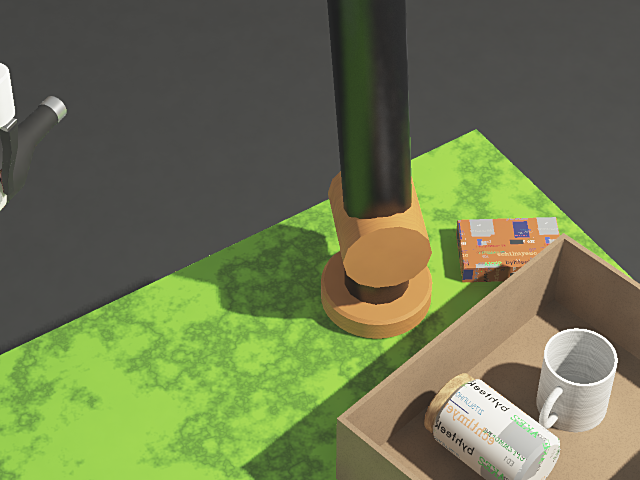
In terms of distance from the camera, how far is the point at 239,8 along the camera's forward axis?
359.4cm

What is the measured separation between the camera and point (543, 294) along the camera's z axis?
199.9 centimetres

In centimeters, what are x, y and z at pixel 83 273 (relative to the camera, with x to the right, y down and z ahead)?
(-45.9, 6.5, 305.5)

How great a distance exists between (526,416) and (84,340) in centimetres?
57.0

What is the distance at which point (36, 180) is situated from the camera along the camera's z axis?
3.224 m

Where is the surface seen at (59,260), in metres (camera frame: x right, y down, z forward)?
(-0.509, 0.040, 3.077)

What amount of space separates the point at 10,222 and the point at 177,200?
335mm

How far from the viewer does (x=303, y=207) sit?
10.412 ft

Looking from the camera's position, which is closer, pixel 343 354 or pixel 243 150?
pixel 343 354

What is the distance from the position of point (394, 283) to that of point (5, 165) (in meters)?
0.502

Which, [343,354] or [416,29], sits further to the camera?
[416,29]

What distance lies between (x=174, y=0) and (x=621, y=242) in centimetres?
119.3

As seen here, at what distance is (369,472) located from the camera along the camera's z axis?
177.9cm

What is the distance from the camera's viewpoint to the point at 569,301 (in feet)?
6.603

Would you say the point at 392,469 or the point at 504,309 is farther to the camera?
the point at 504,309

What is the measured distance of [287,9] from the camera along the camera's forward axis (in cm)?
359.2

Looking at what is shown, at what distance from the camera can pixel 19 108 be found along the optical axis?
3.369m
